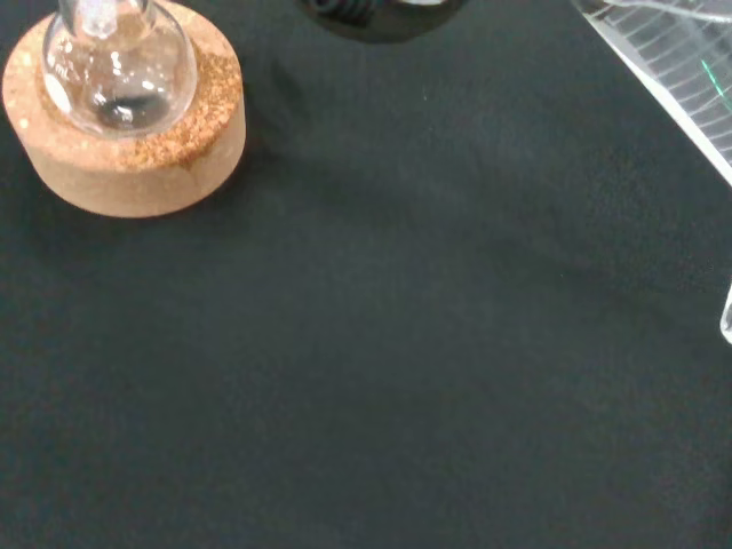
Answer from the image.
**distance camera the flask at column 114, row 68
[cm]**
Around 22.2 cm

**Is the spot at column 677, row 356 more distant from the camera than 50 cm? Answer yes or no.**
No

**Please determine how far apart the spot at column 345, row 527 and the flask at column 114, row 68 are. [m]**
Around 0.160 m

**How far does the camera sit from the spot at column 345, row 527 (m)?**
Around 0.213 m

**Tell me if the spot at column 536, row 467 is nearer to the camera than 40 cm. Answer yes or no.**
Yes

